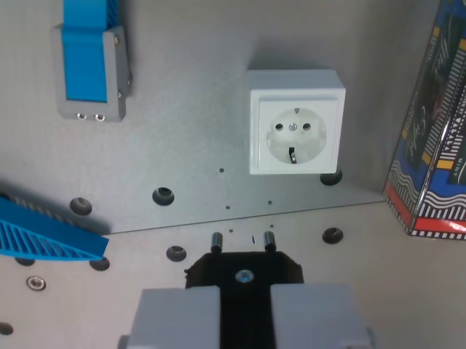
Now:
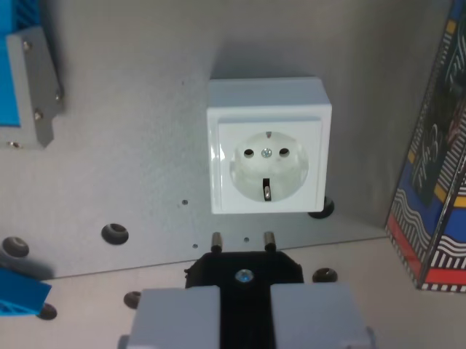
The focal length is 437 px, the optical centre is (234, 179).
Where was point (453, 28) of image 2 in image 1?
[437, 33]
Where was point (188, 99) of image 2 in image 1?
[229, 86]
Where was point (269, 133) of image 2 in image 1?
[297, 109]
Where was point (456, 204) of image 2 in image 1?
[438, 166]
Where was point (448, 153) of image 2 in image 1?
[432, 127]
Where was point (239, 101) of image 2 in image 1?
[274, 85]
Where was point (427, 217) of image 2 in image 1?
[416, 179]
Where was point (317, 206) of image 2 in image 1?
[331, 168]
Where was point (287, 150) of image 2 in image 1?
[309, 125]
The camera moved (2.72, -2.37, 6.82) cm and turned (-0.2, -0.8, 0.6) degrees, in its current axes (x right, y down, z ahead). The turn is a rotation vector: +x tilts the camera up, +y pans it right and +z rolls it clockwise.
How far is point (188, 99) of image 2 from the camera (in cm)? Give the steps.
In image 1: (229, 86)
Lens distortion: small
With the camera's turn undone = (229, 86) rotated by (0.2, 0.8, -0.6) degrees = (234, 84)
Parallax in x = 234 - 188 = 46 px
Pixels from centre = 234 - 234 = 0 px
Depth = (focal length * move right - pixels from centre * move ahead) / parallax = (437 * 2.72 - 0 * 6.82) / 46 = (1188.64 - 0) / 46 = 1188.64 / 46 = 25.8 cm
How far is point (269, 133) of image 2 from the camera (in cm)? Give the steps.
In image 1: (297, 109)
Lens distortion: small
With the camera's turn undone = (297, 109) rotated by (0.2, 0.8, -0.6) degrees = (303, 107)
Parallax in x = 303 - 269 = 34 px
Pixels from centre = 303 - 234 = 69 px
Depth = (focal length * move right - pixels from centre * move ahead) / parallax = (437 * 2.72 - 69 * 6.82) / 34 = (1188.64 - 470.58) / 34 = 718.06 / 34 = 21.1 cm
